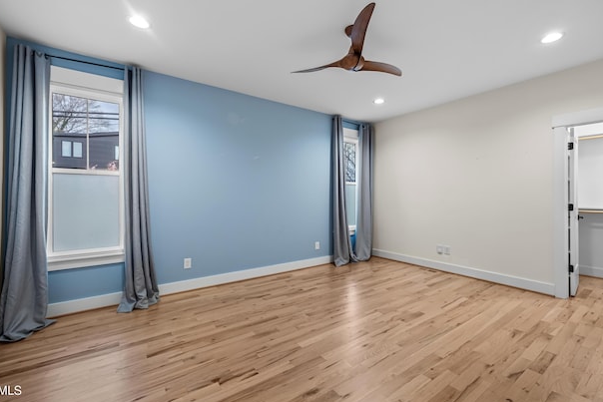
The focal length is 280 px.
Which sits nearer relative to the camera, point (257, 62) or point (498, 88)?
point (257, 62)

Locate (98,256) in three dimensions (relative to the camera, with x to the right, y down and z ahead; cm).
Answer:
(-211, 58, 295)

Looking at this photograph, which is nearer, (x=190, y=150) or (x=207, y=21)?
(x=207, y=21)

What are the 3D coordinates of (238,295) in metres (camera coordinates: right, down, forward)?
(-0.75, 1.13, 3.35)

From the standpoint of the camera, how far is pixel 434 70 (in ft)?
10.2

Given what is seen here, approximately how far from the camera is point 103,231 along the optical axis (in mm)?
3035

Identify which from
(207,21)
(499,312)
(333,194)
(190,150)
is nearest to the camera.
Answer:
(207,21)

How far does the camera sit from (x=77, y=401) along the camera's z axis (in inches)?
65.0

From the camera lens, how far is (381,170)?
5316 mm

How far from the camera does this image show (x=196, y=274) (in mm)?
3570

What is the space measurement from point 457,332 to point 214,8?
335cm

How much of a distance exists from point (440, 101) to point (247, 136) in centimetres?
297

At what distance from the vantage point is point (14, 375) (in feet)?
6.24

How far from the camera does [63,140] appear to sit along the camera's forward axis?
2.86 meters

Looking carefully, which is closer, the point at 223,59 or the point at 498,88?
the point at 223,59

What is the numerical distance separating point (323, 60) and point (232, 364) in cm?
290

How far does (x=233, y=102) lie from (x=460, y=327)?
371cm

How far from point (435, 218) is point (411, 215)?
1.43 feet

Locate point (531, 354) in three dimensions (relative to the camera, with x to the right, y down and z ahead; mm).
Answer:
(1727, 1151, 2051)

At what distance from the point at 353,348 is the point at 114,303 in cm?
257

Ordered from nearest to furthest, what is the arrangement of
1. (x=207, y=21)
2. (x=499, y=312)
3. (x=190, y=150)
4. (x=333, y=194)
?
(x=207, y=21) → (x=499, y=312) → (x=190, y=150) → (x=333, y=194)

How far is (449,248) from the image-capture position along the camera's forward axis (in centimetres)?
425

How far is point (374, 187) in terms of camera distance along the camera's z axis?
544 cm
